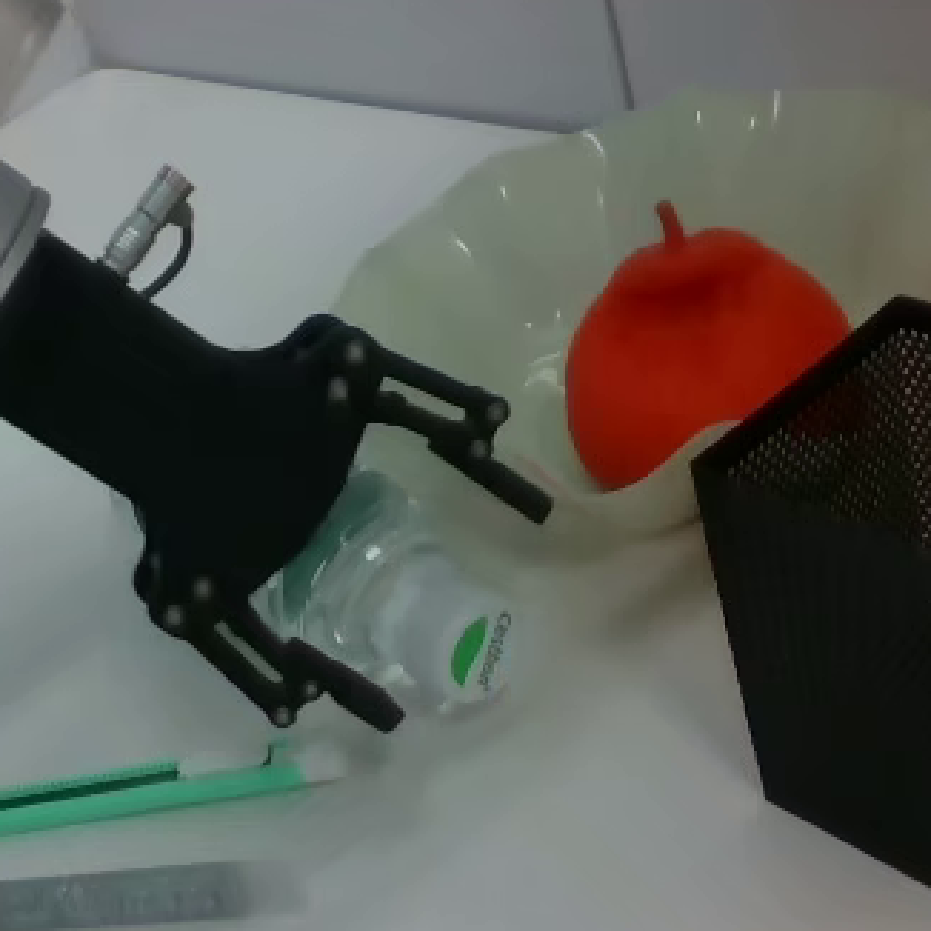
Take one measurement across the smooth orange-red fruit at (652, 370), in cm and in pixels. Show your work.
Real size ~ 8.2 cm
Endpoints: (575, 448), (772, 250)
Apparent size = sqrt((772 - 575)**2 + (448 - 250)**2) = 279 px
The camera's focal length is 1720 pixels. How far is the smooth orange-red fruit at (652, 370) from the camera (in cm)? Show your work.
Depth = focal length * real size / apparent size = 1720 * 8.2 / 279 = 50.6 cm
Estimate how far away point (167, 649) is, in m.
0.580
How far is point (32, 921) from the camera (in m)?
0.494
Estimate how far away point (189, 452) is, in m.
0.426
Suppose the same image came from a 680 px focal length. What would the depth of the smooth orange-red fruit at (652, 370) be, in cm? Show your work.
Depth = focal length * real size / apparent size = 680 * 8.2 / 279 = 20.0 cm
